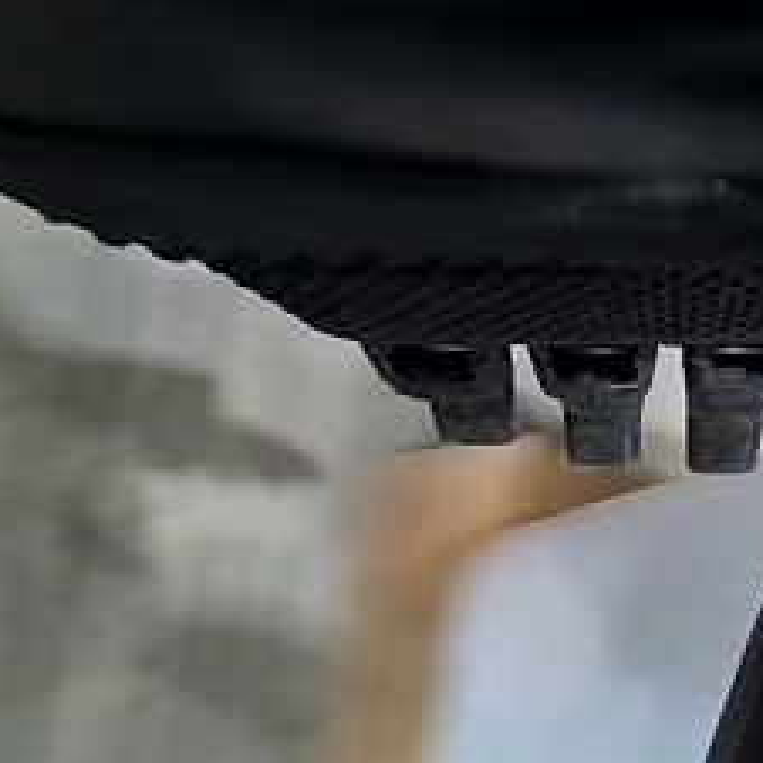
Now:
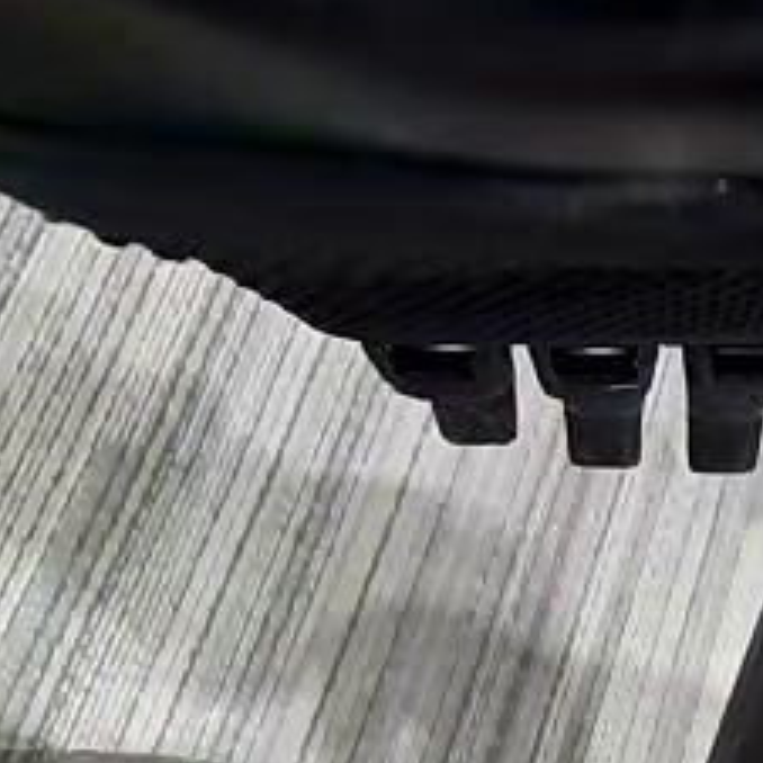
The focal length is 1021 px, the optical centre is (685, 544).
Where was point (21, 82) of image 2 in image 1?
on the gripper
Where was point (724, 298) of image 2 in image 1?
on the gripper
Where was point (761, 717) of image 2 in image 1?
on the gripper
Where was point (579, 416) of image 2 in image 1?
on the gripper
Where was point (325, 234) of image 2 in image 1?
on the gripper
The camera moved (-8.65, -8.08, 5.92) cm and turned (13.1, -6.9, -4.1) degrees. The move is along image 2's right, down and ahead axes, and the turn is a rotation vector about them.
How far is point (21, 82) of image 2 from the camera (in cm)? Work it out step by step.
In image 1: it moves with the camera, so can't triangulate
Depth ≈ 5.5 cm
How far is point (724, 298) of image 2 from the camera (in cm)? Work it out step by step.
In image 1: it moves with the camera, so can't triangulate
Depth ≈ 7.6 cm
